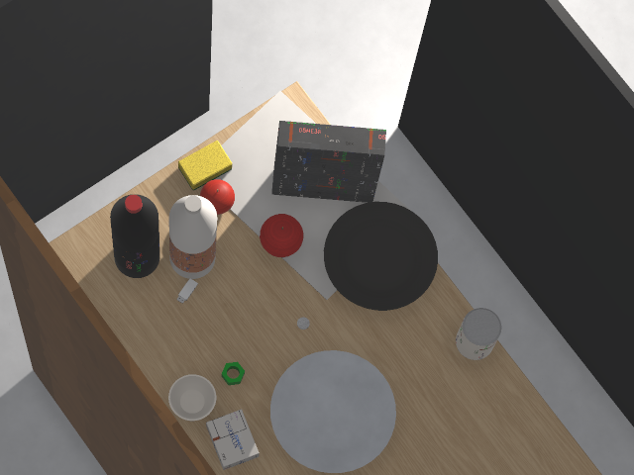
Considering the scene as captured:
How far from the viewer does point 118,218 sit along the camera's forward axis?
3769mm

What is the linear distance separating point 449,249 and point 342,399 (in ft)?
3.328

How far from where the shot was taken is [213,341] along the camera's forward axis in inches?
156.42

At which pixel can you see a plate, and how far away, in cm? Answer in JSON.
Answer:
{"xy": [333, 412], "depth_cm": 393.9}

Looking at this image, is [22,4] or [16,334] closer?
[22,4]

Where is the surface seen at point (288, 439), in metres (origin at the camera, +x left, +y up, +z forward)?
(0.053, -0.379, 3.905)

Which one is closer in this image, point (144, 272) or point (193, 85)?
point (144, 272)

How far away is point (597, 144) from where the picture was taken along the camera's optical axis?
13.119 feet

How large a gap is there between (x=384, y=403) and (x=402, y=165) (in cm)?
112.2

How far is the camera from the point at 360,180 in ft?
13.007

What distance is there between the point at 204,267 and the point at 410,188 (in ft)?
3.525

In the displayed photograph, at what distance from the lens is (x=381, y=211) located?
405.7 centimetres

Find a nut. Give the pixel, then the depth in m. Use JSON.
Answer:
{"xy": [228, 378], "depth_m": 3.931}

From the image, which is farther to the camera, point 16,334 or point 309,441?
point 16,334

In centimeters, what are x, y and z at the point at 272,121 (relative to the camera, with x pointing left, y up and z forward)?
(8.7, 23.0, 412.1)

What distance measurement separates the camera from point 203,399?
3932 mm

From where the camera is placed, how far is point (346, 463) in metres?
3.897

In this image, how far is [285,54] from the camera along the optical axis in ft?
16.475

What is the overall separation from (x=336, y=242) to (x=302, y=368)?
26.0 cm
